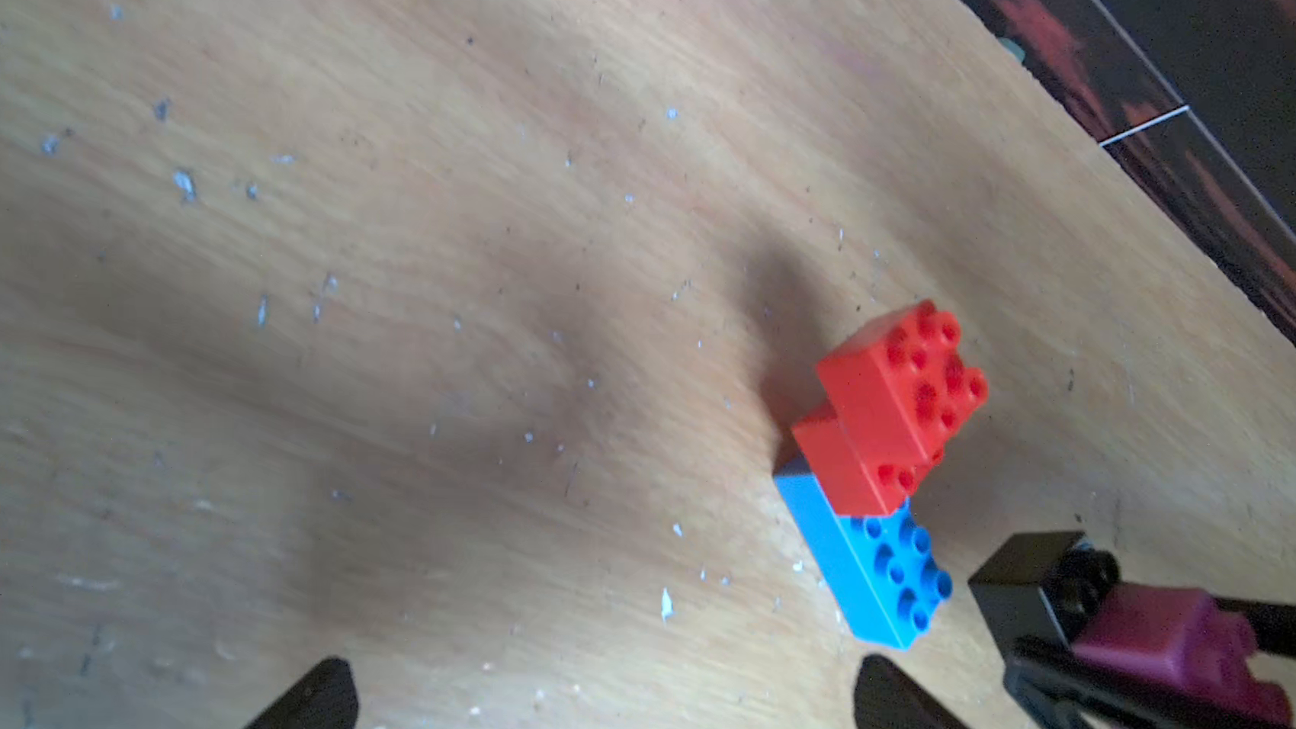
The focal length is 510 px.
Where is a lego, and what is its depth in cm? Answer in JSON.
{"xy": [1157, 634], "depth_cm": 12.9}
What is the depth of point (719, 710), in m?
0.160
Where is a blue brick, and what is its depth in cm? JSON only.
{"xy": [873, 554], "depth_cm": 17.1}
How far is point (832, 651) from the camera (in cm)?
18.2
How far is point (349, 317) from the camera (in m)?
0.135
